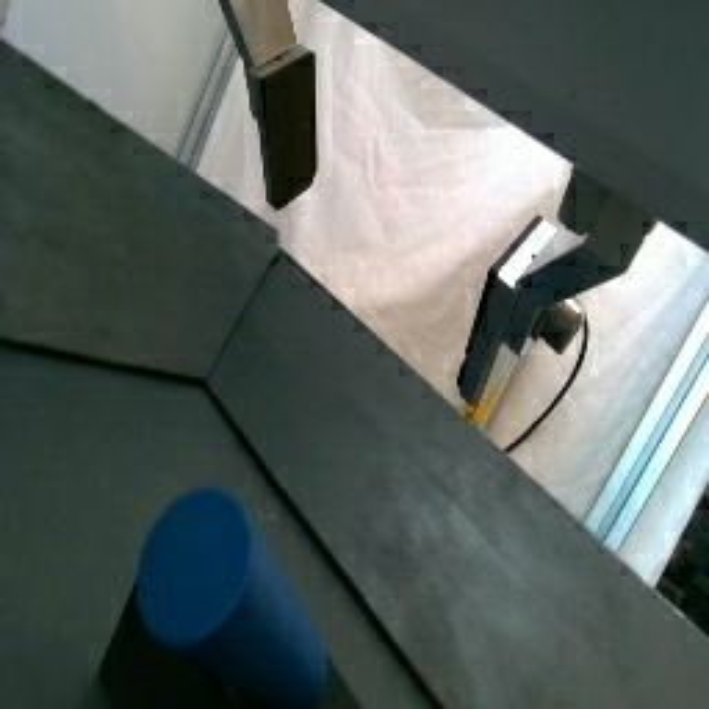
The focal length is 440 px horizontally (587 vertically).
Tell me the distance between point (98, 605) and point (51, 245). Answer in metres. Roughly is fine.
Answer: About 0.27 m
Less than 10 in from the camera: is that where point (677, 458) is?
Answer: No
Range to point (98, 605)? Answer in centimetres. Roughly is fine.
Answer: About 25 cm
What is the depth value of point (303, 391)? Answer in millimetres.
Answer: About 524 mm
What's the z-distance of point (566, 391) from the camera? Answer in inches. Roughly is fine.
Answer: About 21 in
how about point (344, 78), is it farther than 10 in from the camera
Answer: Yes
